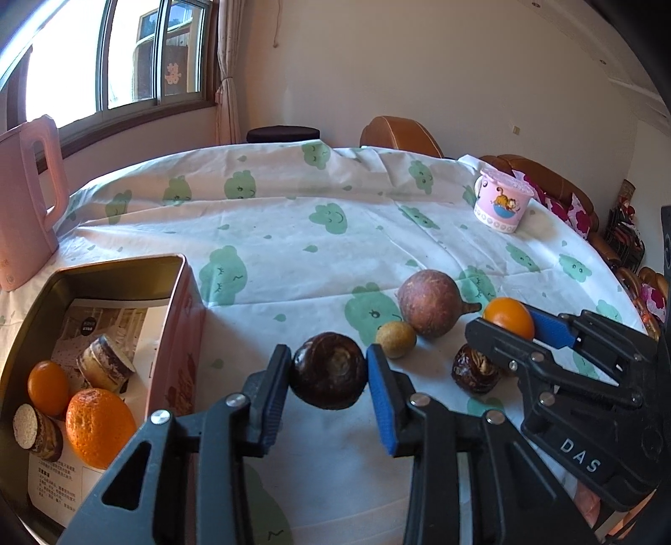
nearer the camera? the short stem @ (471, 307) or the spot at (246, 187)
=> the short stem @ (471, 307)
Not the pixel distance, the real one: how far is the cloth-covered table @ (294, 235) from the open pink metal tin @ (185, 319) in inches?
=> 6.1 inches
Is the camera more than 4.7 inches away from the small tan round fruit @ (395, 340)? Return a boolean.
=> true
What's the depth to the open pink metal tin @ (185, 319) in inches?
=> 5.1 inches
Give me the depth of the cloth-covered table @ (294, 235). (Unit: inches)
=> 10.3 inches
Of the two, the pink cartoon-printed cup @ (501, 201) and the spot at (173, 471), which one is farther back?
=> the pink cartoon-printed cup @ (501, 201)
Judge whether the spot at (239, 268) lies more than 16 inches away from the camera. Return a boolean.
=> false
Estimate the real-world distance between the short stem @ (471, 307) and the spot at (173, 471). (Unit: inches)
=> 7.2 inches
